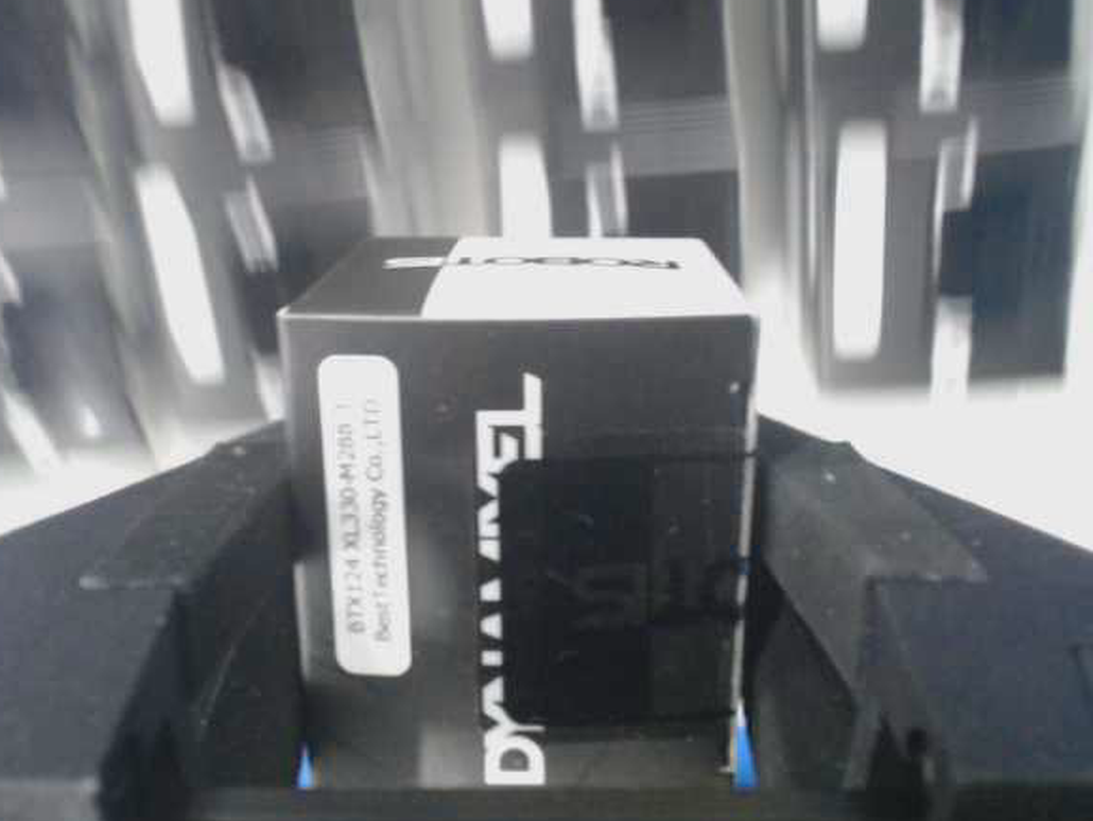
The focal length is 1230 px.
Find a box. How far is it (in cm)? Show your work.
Location: (519, 413)
Edge pixels: (294, 512), (747, 512)
Span in pixels = 747 - 294 = 453 px
Physical span ≈ 4.7 cm
Depth = focal length × physical span / span in pixels = 1230 × 4.7 / 453 = 12.8 cm
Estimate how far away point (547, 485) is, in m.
0.126
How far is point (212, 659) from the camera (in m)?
0.107
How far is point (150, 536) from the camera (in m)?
0.103
